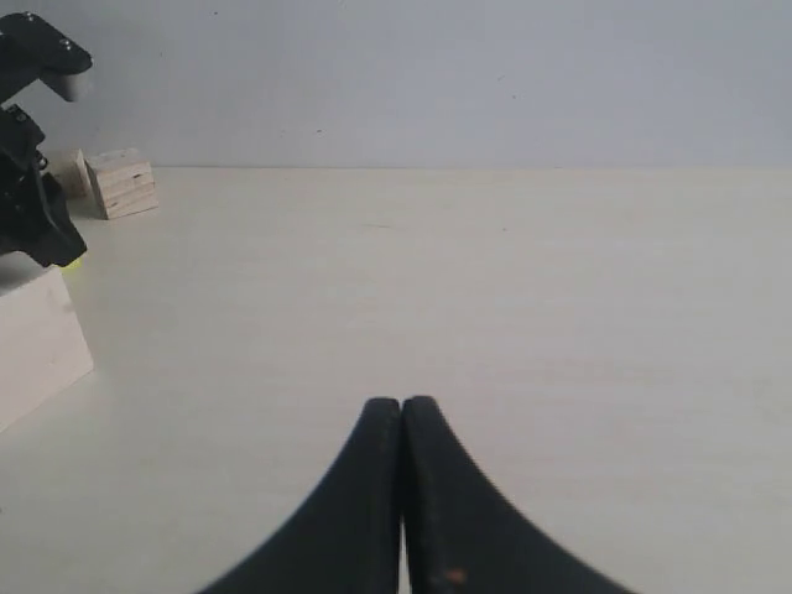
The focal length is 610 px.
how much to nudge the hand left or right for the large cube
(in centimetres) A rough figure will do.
I'd say 21cm left.

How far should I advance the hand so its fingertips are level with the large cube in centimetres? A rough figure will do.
23cm forward.

